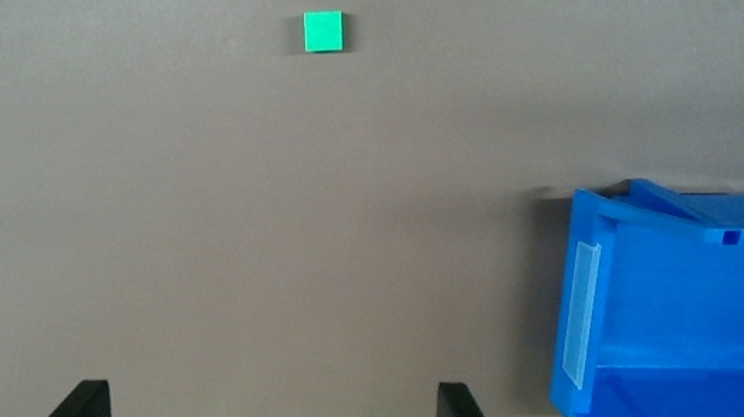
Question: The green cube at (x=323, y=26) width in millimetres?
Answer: about 37 mm

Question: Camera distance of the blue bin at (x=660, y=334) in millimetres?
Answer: about 613 mm

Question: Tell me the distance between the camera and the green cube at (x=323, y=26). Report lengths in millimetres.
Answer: about 521 mm

